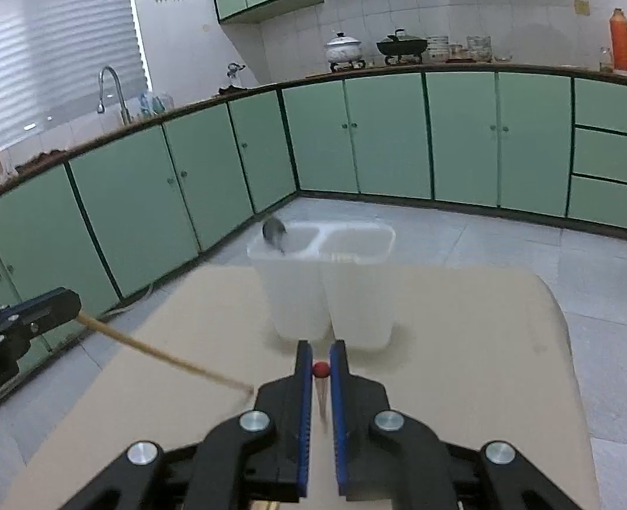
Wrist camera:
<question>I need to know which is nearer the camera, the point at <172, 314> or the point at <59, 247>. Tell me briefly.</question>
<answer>The point at <172, 314>, by the look of it.</answer>
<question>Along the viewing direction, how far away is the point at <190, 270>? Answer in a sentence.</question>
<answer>It's 1.75 meters away.</answer>
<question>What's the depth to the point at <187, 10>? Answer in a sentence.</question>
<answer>I'd say 1.95 meters.</answer>
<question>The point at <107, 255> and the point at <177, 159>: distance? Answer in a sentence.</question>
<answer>I get 0.56 meters.</answer>
